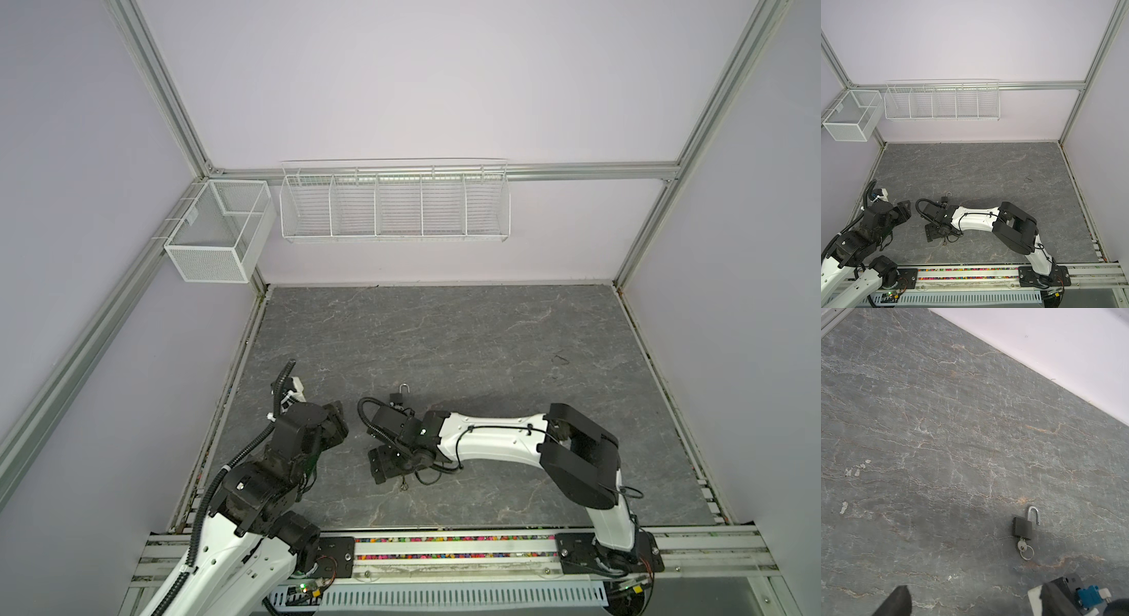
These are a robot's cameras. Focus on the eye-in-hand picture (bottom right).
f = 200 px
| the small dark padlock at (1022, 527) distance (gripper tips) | 250 mm. |
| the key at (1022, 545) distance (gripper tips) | 246 mm. |
